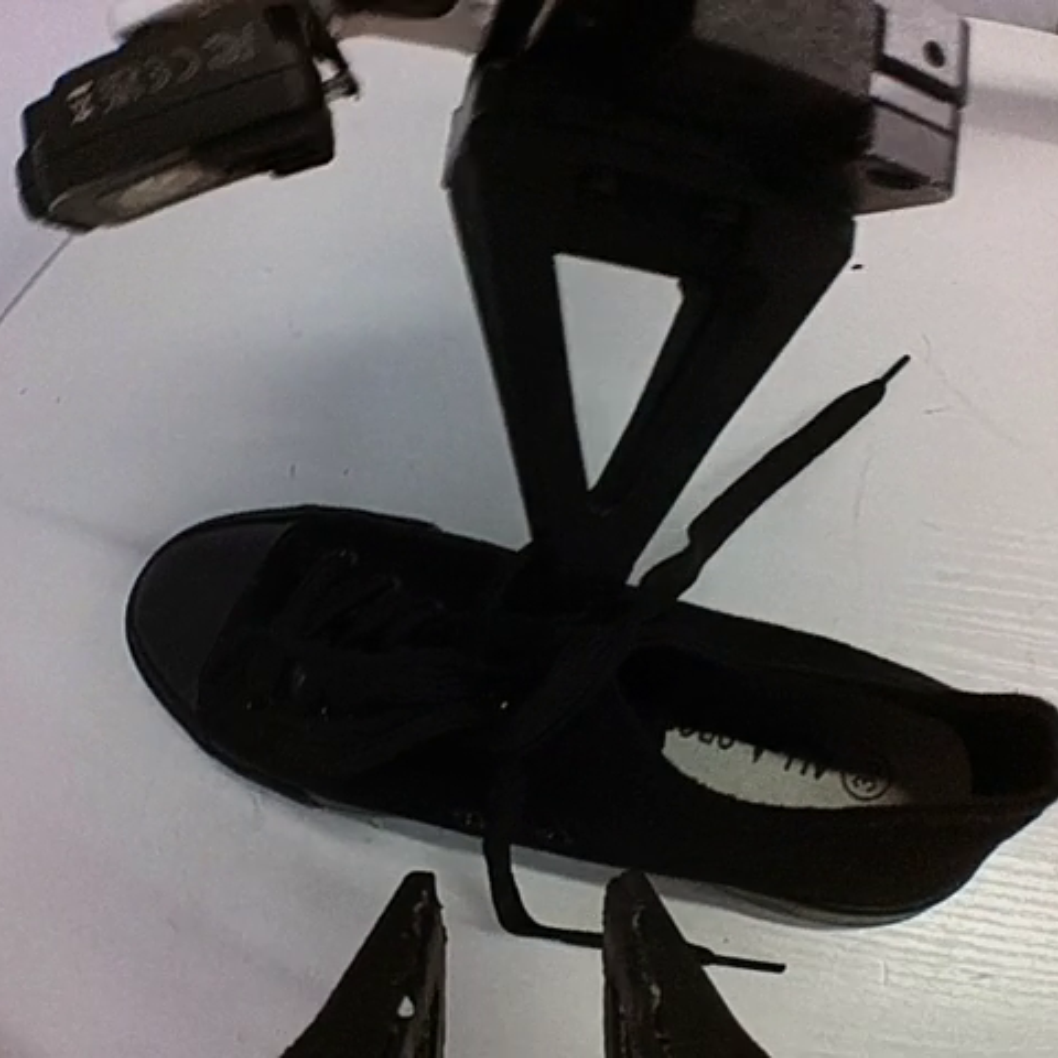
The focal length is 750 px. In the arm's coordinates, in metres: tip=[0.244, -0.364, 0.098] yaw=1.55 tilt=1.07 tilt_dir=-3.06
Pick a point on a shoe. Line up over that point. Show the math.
Shoe: pixel (371, 662)
Spot straight below the gripper: (606, 933)
Error right in the image ≈ -0.048 m
Error up in the image ≈ 0.059 m
Image right, in the arm's axes = (cos(yaw), sin(yaw)) = (cos(1.55), sin(1.55)) = (0.021, 1.000)
Image up, in the arm's axes = (-sin(yaw), cos(yaw)) = (-1.000, 0.021)
Move = error right * image right + error up * image up = -0.048 * (0.021, 1.000) + 0.059 * (-1.000, 0.021) = (-0.060, -0.047) m
Target = tip + move = (0.244, -0.364) + (-0.060, -0.047) = (0.184, -0.411) m
Distance to move = sqrt((-0.060)^2 + (-0.047)^2) = 0.076 m
Lined up to begin with (within 0.02 m)? 0.076 >= 0.02, so no
